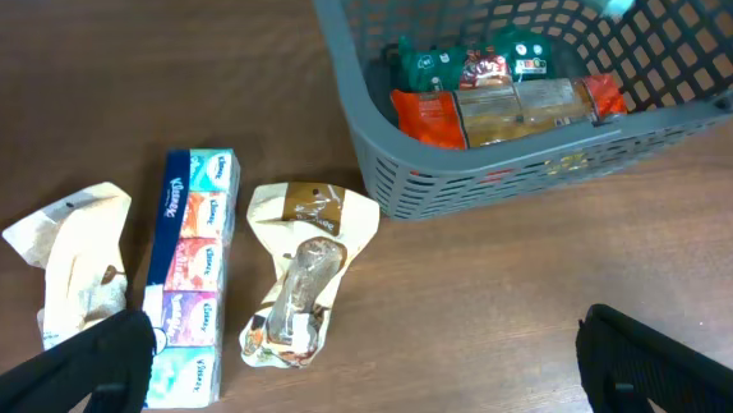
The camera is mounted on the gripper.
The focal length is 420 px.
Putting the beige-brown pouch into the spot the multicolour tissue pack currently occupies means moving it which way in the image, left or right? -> left
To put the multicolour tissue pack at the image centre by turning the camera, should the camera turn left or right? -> left
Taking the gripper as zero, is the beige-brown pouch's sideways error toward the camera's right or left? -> left
